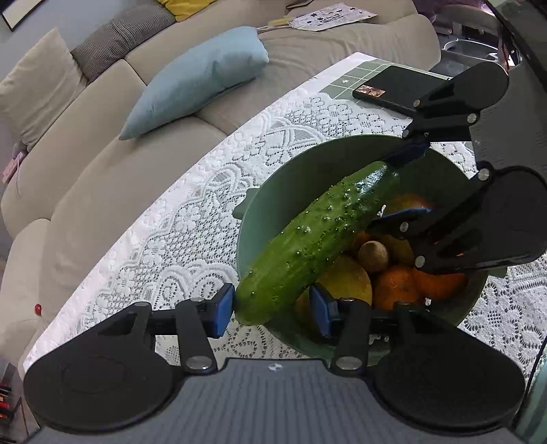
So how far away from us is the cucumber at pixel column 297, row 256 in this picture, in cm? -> The depth is 14.3 cm.
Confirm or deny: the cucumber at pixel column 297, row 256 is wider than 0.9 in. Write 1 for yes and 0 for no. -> 1
